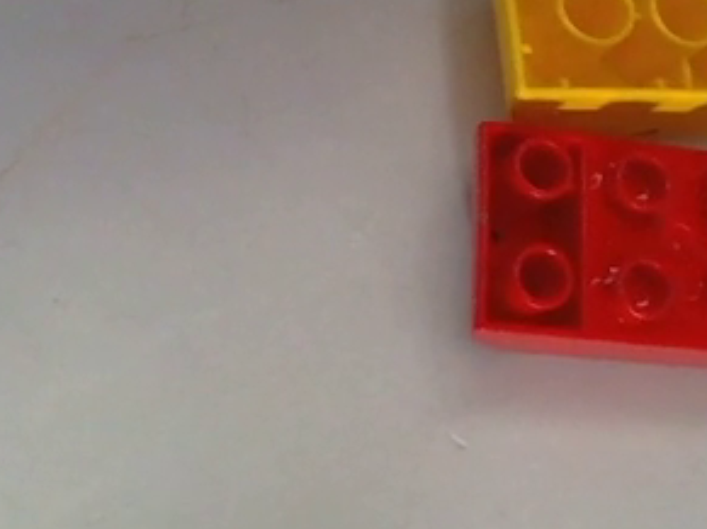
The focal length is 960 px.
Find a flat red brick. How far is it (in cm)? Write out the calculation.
Pixel: (669, 246)
Edge pixels: (664, 358), (676, 147)
Size in the image = √((676 - 664)² + (358 - 147)²) = 211 px
True size ≈ 3.2 cm
Distance from the camera = focal length × true size / size in the image = 960 × 3.2 / 211 = 14.6 cm
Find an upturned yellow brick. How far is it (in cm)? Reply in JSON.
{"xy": [681, 15], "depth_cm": 15.2}
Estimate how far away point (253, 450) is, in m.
0.143
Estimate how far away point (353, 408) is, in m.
0.147
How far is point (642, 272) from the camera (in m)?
0.140
